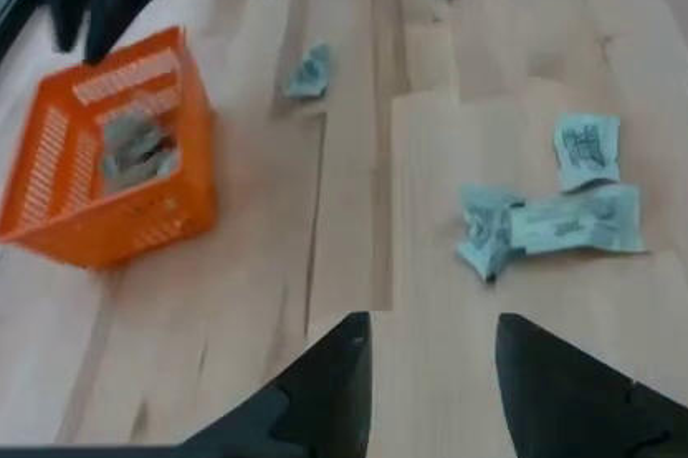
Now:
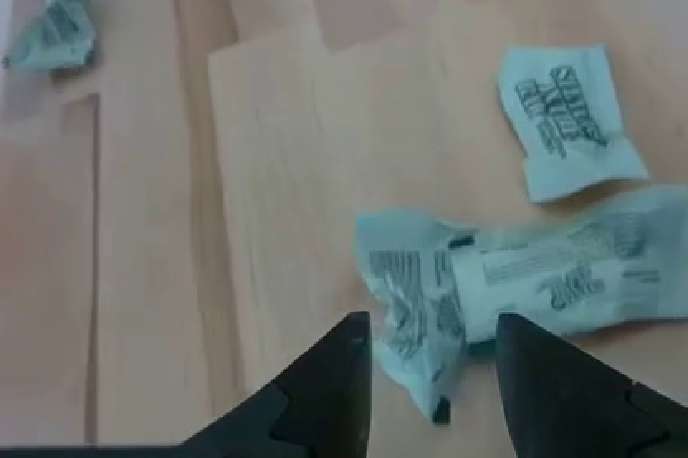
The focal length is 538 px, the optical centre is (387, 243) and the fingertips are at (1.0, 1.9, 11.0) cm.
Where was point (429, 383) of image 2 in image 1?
[487, 261]
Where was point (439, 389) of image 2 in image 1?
[492, 266]
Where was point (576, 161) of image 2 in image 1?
[584, 171]
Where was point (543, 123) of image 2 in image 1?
[572, 150]
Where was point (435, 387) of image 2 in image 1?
[490, 265]
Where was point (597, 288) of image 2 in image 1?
[580, 228]
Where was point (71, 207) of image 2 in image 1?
[306, 169]
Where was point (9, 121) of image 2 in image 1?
[273, 120]
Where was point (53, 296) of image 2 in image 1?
[293, 212]
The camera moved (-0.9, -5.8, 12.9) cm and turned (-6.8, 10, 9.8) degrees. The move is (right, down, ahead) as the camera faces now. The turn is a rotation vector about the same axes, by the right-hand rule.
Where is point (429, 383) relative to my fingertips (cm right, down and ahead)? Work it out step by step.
Same point in image 1: (487, 261)
Lens distortion: small
With the camera's turn undone = (487, 261) rotated by (6.8, -10, -9.8) degrees = (389, 188)
Parallax in y = 188 - 383 = -195 px
Pixels from centre = 188 - 243 = -55 px
Depth = (focal length * move down - pixels from centre * move ahead) / parallax = (538 * (-5.8) - (-55) * 12.9) / (-195) = (-3120.4 - (-709.5)) / (-195) = -2410.9 / (-195) = 12.4 cm
Right of the camera = (x - centre x) * depth / focal length = (429 - 387) * 12.4 / 538 = 1.0 cm
Down from the camera = (y - centre y) * depth / focal length = (383 - 243) * 12.4 / 538 = 3.2 cm
Offset = (right, down, depth) - fingertips = (1.0, 3.2, 12.4) - (1.0, 1.9, 11.0) = (0.0, 1.3, 1.4) cm
Between the fingers? maybe
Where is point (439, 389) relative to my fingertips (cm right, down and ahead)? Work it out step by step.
Same point in image 1: (492, 266)
Lens distortion: small
With the camera's turn undone = (492, 266) rotated by (6.8, -10, -9.8) degrees = (394, 192)
Parallax in y = 192 - 389 = -197 px
Pixels from centre = 192 - 243 = -51 px
Depth = (focal length * move down - pixels from centre * move ahead) / parallax = (538 * (-5.8) - (-51) * 12.9) / (-197) = (-3120.4 - (-657.9)) / (-197) = -2462.5 / (-197) = 12.5 cm
Right of the camera = (x - centre x) * depth / focal length = (439 - 387) * 12.5 / 538 = 1.2 cm
Down from the camera = (y - centre y) * depth / focal length = (389 - 243) * 12.5 / 538 = 3.4 cm
Offset = (right, down, depth) - fingertips = (1.2, 3.4, 12.5) - (1.0, 1.9, 11.0) = (0.2, 1.5, 1.5) cm
Between the fingers? no
